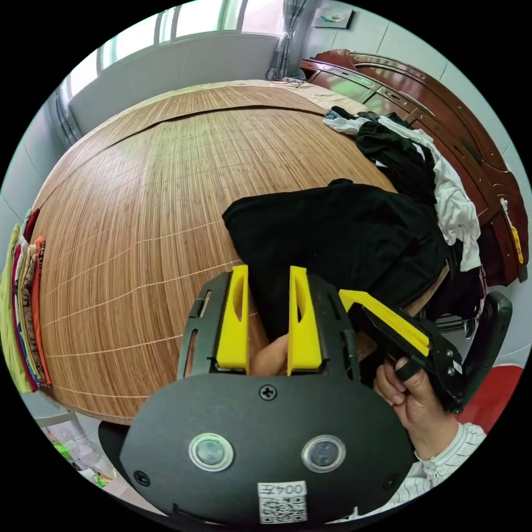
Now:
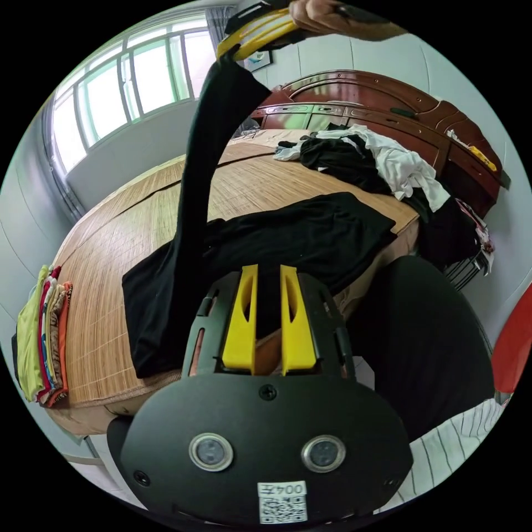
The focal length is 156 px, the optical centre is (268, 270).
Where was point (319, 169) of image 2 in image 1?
[377, 163]
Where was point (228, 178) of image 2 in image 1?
[263, 128]
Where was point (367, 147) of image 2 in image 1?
[434, 170]
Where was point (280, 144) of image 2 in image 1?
[334, 109]
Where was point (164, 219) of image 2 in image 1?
[163, 167]
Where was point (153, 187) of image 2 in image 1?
[159, 116]
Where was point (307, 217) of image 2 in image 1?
[367, 243]
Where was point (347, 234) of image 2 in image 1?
[399, 288]
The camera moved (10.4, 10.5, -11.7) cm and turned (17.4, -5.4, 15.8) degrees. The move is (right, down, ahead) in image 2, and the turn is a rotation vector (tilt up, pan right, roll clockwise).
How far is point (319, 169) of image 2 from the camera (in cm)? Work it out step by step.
In image 1: (377, 163)
Lens distortion: too large to triangulate
Depth ≈ 60.0 cm
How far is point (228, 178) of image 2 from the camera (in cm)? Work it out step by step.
In image 1: (263, 128)
Lens distortion: too large to triangulate
Depth ≈ 62.3 cm
